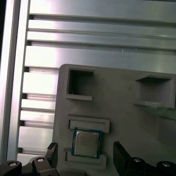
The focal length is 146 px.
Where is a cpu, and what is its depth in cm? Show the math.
Pixel: (86, 143)
Opposite edges: (72, 141), (101, 144)
Apparent span = sqrt((101 - 72)^2 + (144 - 141)^2) = 29 px
True span ≈ 3.8 cm
Distance = focal length * true span / apparent span = 146 * 3.8 / 29 = 19.1 cm
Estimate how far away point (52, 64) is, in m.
0.213
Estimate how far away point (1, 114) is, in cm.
21.2
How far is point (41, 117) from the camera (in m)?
0.212
